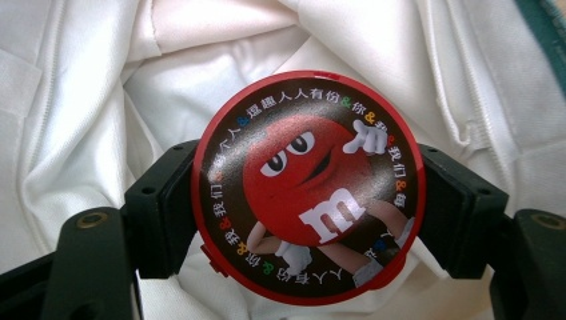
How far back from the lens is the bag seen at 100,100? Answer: 14.7 cm
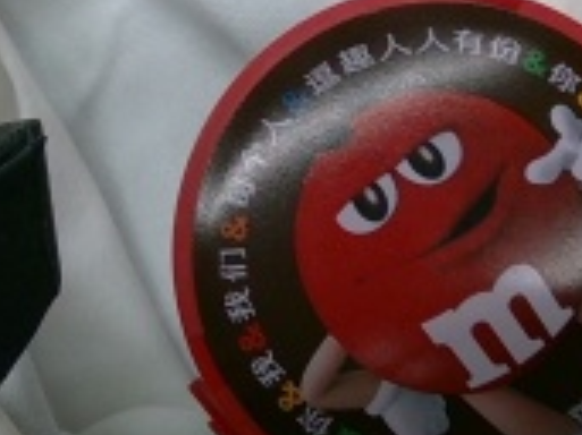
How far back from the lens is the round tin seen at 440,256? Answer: 8.4 cm
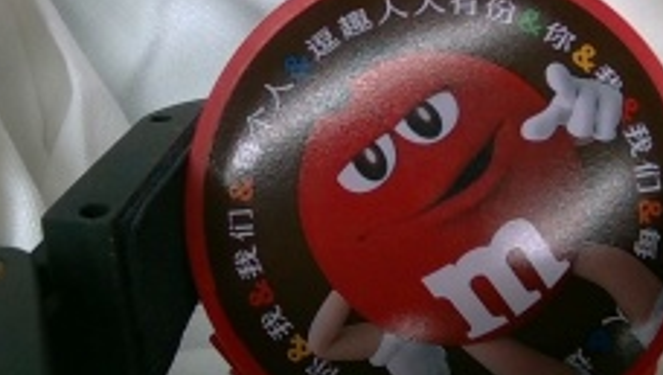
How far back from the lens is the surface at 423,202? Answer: 7.1 cm
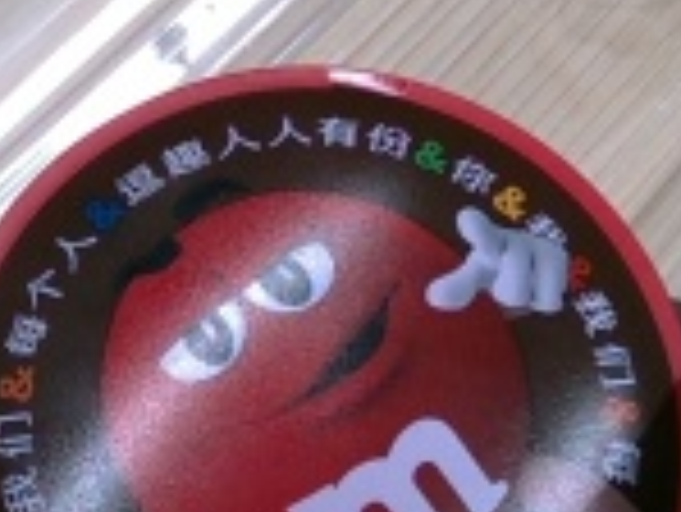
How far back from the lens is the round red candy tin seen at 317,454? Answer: 7.2 cm
